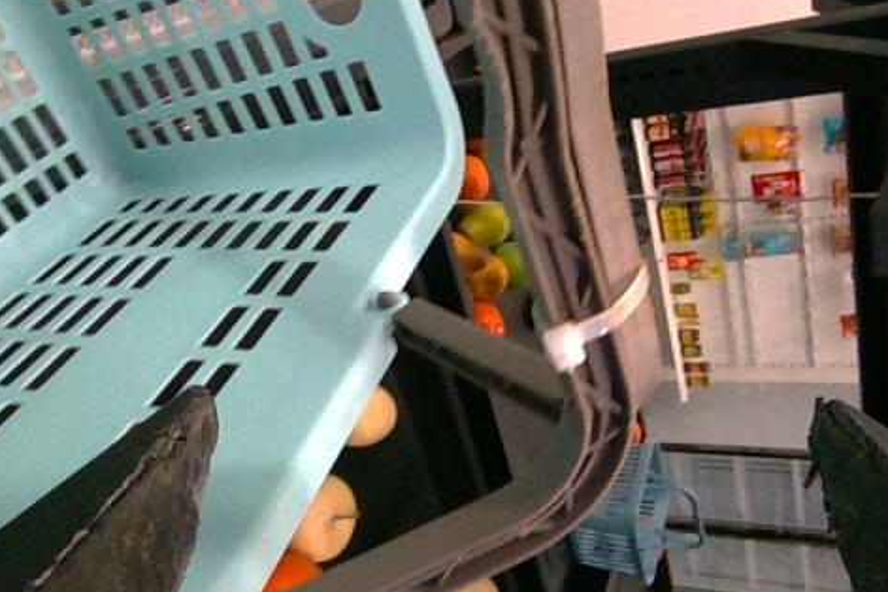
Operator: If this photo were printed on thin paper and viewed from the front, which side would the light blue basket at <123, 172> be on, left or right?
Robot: left
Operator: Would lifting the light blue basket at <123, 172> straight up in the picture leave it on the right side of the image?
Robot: no
